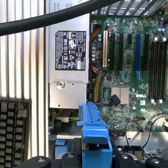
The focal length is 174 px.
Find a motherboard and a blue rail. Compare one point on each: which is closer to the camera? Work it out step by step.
Motherboard: at (159, 76), depth ≈ 43.7 cm
Blue rail: at (95, 139), depth ≈ 11.7 cm
Comparison: 11.7 < 43.7
Answer: blue rail
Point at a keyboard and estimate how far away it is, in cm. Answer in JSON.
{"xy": [1, 137], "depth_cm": 44.5}
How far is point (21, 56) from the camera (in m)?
0.46
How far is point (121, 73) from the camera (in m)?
0.42
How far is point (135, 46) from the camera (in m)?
0.43
